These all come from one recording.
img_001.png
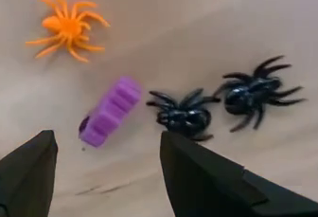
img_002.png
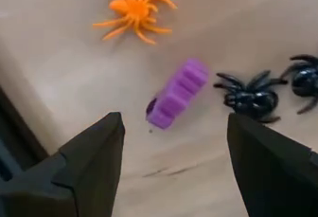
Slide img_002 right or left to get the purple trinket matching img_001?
Left
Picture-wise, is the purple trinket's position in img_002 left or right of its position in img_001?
Right
